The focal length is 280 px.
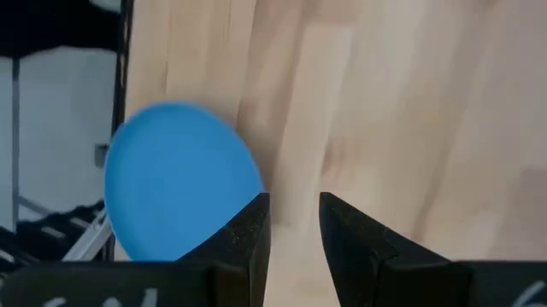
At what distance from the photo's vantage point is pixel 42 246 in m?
0.410

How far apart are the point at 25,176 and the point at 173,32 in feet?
1.066

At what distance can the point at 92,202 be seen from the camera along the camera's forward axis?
36.3 centimetres

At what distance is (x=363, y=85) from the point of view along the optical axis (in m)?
0.231

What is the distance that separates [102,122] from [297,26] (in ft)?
0.850

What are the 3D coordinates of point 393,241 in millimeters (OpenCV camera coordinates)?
(30, 21, 67)

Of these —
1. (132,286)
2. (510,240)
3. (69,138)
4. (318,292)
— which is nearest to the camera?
(132,286)

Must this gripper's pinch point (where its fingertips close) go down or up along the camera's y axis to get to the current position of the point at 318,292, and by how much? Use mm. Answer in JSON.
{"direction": "down", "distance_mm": 115}

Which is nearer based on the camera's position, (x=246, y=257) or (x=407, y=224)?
(x=246, y=257)

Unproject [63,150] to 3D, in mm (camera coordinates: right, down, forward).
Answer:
(-279, -6, 370)

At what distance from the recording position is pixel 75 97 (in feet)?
1.147

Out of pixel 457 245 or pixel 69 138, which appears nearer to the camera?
pixel 457 245

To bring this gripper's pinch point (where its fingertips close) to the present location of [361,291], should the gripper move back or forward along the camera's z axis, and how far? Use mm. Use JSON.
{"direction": "back", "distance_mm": 39}

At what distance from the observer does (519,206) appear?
0.203 m

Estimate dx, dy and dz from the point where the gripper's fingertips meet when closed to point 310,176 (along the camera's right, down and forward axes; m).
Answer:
(0.026, 0.002, 0.147)

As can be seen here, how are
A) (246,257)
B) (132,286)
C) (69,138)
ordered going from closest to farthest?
(132,286) → (246,257) → (69,138)

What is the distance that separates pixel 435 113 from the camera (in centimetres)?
21.5

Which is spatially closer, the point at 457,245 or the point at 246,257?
the point at 246,257

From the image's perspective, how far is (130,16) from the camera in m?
0.306

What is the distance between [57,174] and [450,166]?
1.527 feet

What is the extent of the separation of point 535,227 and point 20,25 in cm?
59.6

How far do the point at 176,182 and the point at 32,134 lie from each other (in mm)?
255

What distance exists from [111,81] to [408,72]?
31.7 centimetres

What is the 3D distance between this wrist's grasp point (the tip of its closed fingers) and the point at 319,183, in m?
0.149

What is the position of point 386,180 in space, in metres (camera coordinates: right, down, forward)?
(0.097, 0.021, 0.233)

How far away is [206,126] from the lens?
270 mm

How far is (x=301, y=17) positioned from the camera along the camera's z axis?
242 mm
